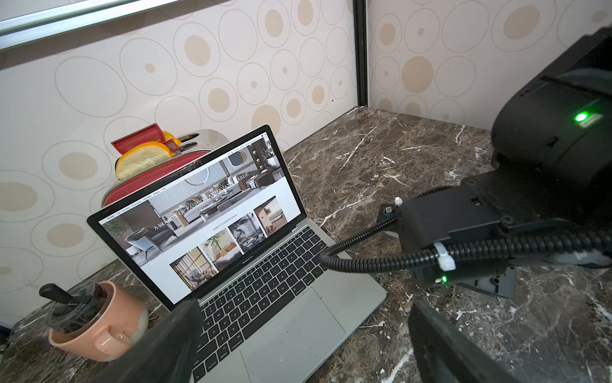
Q: The point at (x=489, y=61): how much farther than the peach mug near (x=99, y=328)?
(A) 24.4 cm (B) 36.5 cm
A: (A) 24.4 cm
Q: The silver-grey laptop near (x=265, y=298) — depth?
(A) 36.1 cm (B) 8.3 cm (C) 75.4 cm (D) 17.3 cm
A: (A) 36.1 cm
Q: How far is the point at (x=245, y=339) from where the picture was taken?
(A) 32.4 cm (B) 51.9 cm
A: (A) 32.4 cm
Q: Depth of the point at (x=52, y=265) from the viewer?
(A) 89.5 cm (B) 48.4 cm
A: (B) 48.4 cm
Q: Measured from the camera, is the point at (x=234, y=288) farther than the point at (x=154, y=232)?
(A) No (B) Yes
A: (B) Yes
Q: Which is the more distant of the point at (x=327, y=318) and the point at (x=329, y=42)?
(A) the point at (x=329, y=42) (B) the point at (x=327, y=318)
A: (A) the point at (x=329, y=42)
Q: Please give distance of the peach mug near (x=99, y=328) from the silver-grey laptop near (x=265, y=298).
(A) 23.0 cm (B) 36.2 cm
A: (A) 23.0 cm
